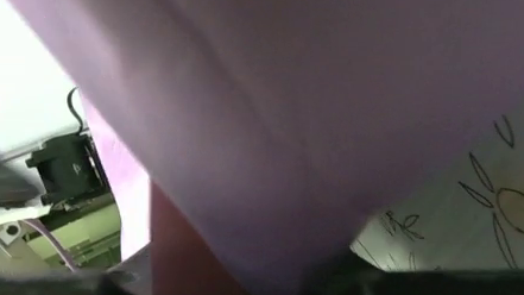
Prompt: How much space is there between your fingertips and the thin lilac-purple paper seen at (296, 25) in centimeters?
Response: 9.7

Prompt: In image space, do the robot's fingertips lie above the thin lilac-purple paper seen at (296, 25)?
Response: no

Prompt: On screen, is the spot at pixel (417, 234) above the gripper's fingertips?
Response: no

